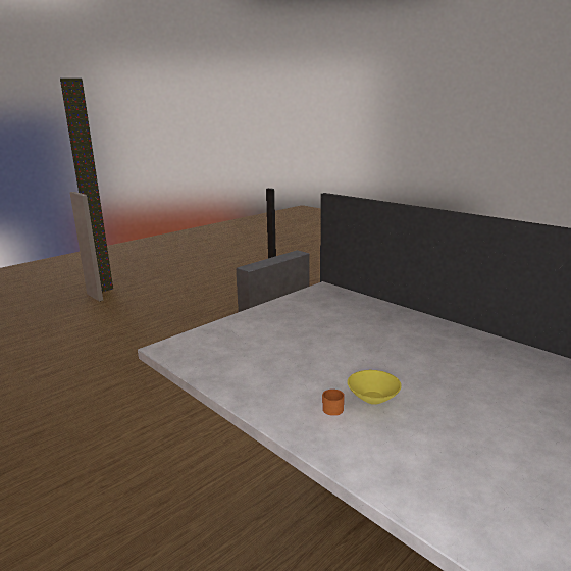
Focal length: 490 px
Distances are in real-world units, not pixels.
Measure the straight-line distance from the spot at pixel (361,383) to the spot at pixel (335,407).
~11 centimetres.
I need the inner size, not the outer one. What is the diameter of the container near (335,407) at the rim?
~4 centimetres.
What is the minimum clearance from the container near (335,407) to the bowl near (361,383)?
~2 centimetres.
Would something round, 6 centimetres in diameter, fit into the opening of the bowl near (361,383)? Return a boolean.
True
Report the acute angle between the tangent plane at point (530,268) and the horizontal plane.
~90°.
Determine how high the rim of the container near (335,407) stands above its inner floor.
~3 centimetres.
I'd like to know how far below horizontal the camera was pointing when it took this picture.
~20°.
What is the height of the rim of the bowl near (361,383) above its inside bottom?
~3 centimetres.
